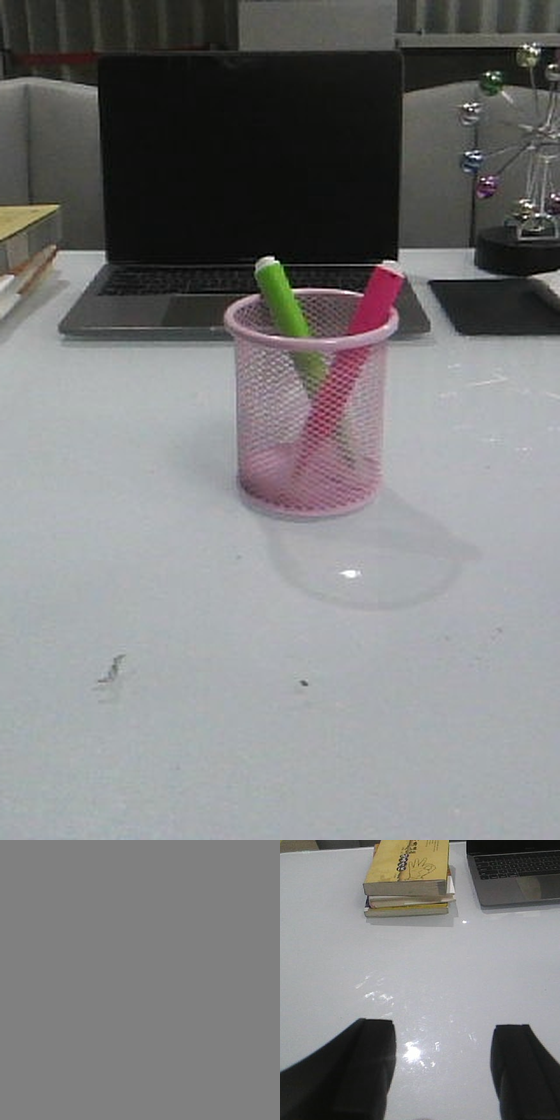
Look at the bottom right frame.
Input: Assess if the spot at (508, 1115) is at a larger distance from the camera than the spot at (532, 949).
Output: nope
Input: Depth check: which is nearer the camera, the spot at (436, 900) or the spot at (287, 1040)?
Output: spot at (287, 1040)
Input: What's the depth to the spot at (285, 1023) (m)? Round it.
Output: 0.43
